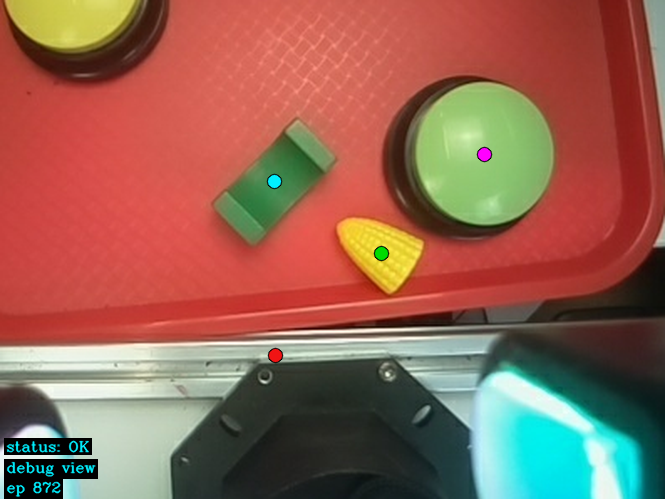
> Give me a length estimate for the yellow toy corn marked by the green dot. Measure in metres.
0.04 metres
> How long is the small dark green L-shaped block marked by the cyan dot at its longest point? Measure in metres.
0.06 metres
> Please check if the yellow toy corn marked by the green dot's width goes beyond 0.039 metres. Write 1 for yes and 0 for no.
0
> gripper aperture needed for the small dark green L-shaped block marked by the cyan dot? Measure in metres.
0.03 metres
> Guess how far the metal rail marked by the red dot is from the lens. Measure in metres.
0.28 metres
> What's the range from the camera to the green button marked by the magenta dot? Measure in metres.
0.27 metres
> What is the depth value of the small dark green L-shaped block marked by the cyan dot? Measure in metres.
0.29 metres
